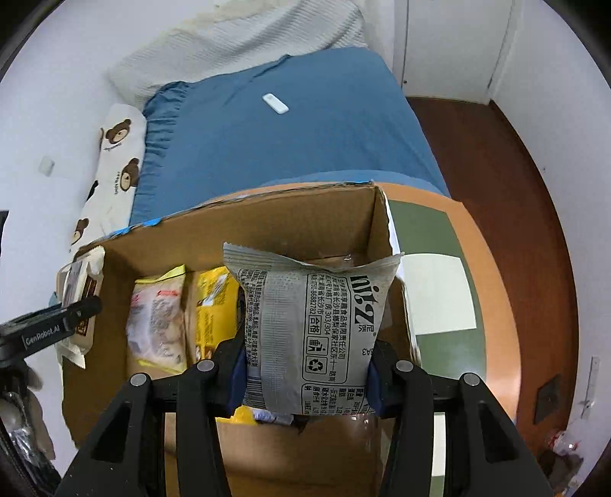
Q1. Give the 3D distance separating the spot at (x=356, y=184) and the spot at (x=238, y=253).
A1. Just about 7.9 centimeters.

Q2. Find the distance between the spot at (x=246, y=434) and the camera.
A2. About 17.1 centimeters.

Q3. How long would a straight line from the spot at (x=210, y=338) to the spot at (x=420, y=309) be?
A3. Best guess: 17.7 centimeters.

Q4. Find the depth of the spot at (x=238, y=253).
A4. 10.4 centimeters or so.

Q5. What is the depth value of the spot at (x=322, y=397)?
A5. The camera is 8.4 centimeters from the spot at (x=322, y=397).

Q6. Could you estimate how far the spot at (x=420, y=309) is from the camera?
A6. Approximately 17.3 centimeters.

